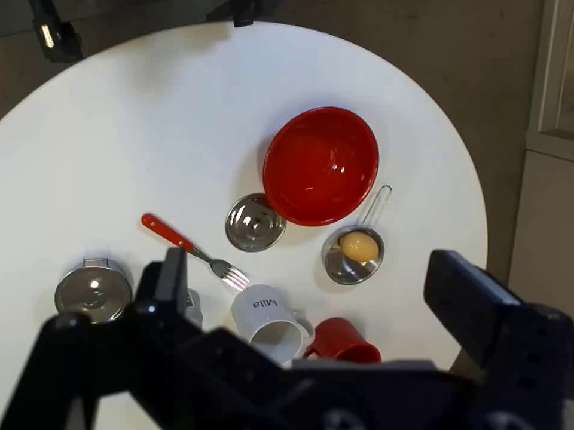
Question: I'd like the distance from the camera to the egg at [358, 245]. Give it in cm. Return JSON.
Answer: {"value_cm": 66.1}

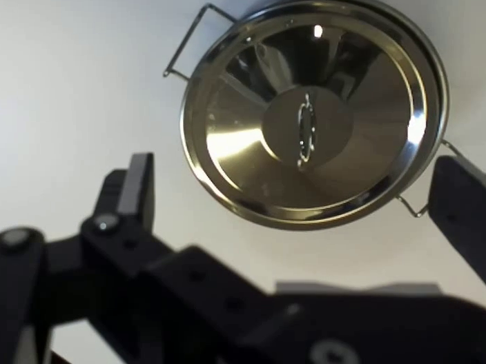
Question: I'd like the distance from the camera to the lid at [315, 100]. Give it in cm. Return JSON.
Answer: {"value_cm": 20.2}

